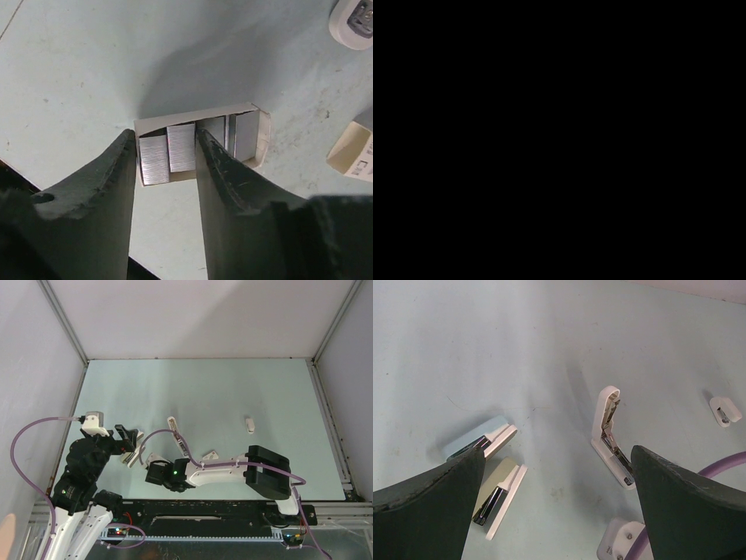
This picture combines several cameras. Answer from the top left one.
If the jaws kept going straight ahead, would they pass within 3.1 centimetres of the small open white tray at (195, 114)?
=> yes
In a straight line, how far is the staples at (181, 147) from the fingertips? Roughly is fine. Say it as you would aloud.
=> one centimetre
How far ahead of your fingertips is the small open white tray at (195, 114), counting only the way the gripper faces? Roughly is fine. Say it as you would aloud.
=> one centimetre
